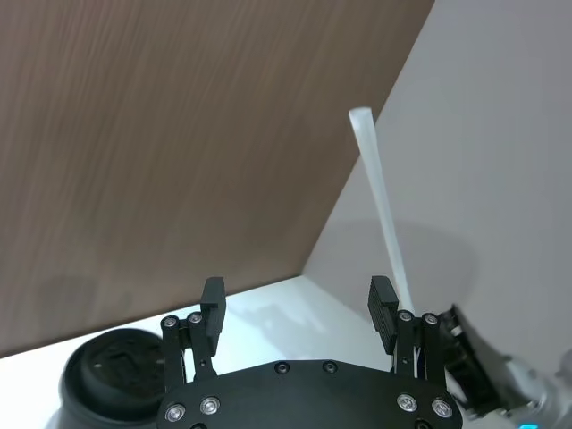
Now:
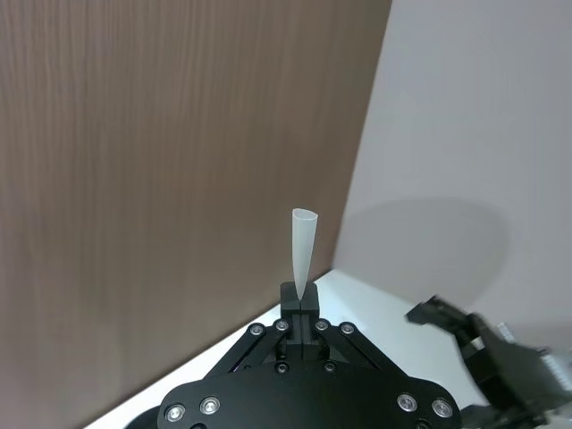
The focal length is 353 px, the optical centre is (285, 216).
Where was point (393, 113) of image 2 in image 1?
[393, 137]
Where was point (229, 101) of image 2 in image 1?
[261, 68]
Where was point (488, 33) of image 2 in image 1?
[493, 85]
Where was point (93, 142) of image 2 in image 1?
[134, 54]
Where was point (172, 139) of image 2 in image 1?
[203, 83]
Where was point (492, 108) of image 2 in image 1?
[483, 152]
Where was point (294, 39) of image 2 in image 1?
[329, 36]
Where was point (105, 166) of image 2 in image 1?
[137, 82]
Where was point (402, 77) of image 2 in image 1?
[409, 106]
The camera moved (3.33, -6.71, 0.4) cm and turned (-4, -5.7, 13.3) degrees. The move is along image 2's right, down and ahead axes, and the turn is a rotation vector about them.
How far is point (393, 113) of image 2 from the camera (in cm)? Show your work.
Match in image 1: (393, 137)
Lens distortion: small
With the camera's turn undone = (393, 137) rotated by (4, 5.7, -13.3) degrees = (410, 79)
Parallax in y = 79 − 113 = -34 px
Pixels from centre = 79 − 216 = -137 px
Depth = (focal length × move down − pixels from centre × move ahead) / parallax = (353 × (-6.71) − (-137) × 0.4) / (-34) = (-2368.63 − (-54.8)) / (-34) = -2313.83 / (-34) = 68.1 cm
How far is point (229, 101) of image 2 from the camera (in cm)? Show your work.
Match in image 1: (261, 68)
Lens distortion: small
With the camera's turn undone = (261, 68) rotated by (4, 5.7, -13.3) degrees = (259, 45)
Parallax in y = 45 − 101 = -56 px
Pixels from centre = 45 − 216 = -171 px
Depth = (focal length × move down − pixels from centre × move ahead) / parallax = (353 × (-6.71) − (-171) × 0.4) / (-56) = (-2368.63 − (-68.4)) / (-56) = -2300.23 / (-56) = 41.1 cm
